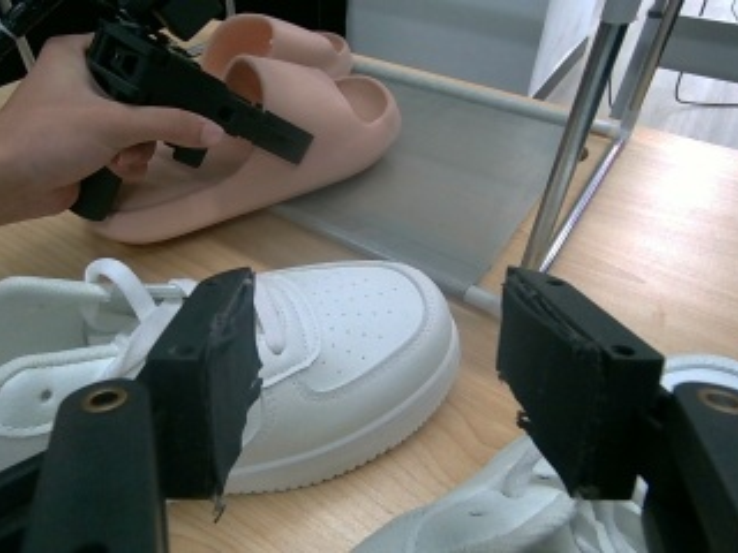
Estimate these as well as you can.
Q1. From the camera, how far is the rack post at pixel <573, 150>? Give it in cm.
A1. Along the camera's viewing axis, the rack post at pixel <573, 150> is 22.1cm out.

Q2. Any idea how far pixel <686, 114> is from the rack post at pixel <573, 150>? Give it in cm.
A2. distance from pixel <686, 114> to the rack post at pixel <573, 150> is roughly 205.5cm

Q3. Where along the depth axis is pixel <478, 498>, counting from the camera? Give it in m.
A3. The estimated depth of pixel <478, 498> from the camera is 0.129m.

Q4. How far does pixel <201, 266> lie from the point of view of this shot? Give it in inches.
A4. Pixel <201, 266> sits 12.9in from the camera.

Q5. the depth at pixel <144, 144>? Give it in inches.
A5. Measured from the camera, pixel <144, 144> is 10.8in away.

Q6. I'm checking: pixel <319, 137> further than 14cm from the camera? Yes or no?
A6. yes

